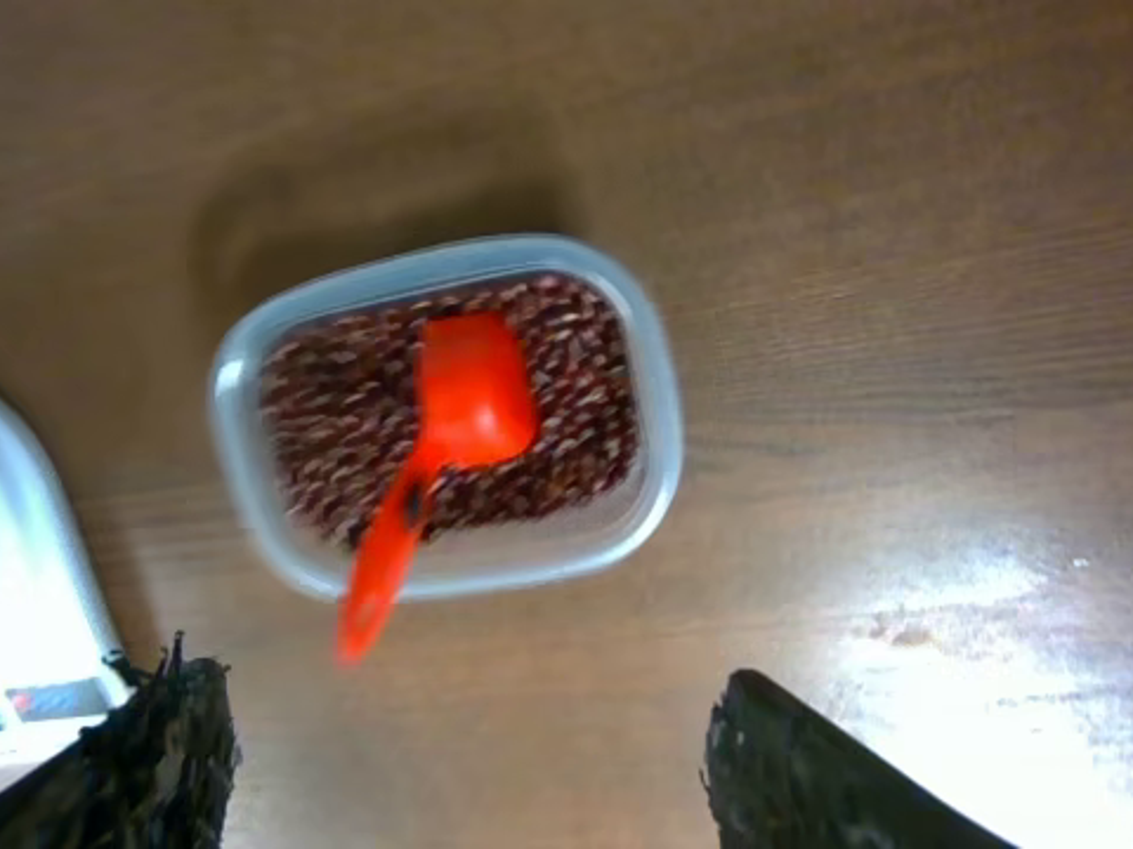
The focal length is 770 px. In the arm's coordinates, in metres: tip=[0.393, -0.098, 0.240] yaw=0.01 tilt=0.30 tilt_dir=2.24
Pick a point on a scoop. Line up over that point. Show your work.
Scoop: pixel (475, 399)
Where the gripper would land: (583, 414)
Error right in the picture: about -0.038 m
Error up in the picture: about 0.008 m
Picture right, in the arm's axes = (cos(yaw), sin(yaw)) = (cos(0.01), sin(0.01)) = (1.000, 0.010)
Picture up, in the arm's axes = (-sin(yaw), cos(yaw)) = (-0.010, 1.000)
Move = error right * picture right + error up * picture up = -0.038 * (1.000, 0.010) + 0.008 * (-0.010, 1.000) = (-0.038, 0.008) m
Goal = tip + move = (0.393, -0.098) + (-0.038, 0.008) = (0.355, -0.090) m
Distance to move = sqrt((-0.038)^2 + 0.008^2) = 0.039 m
Already lined up (within 0.02 m)? 0.039 >= 0.02, so no
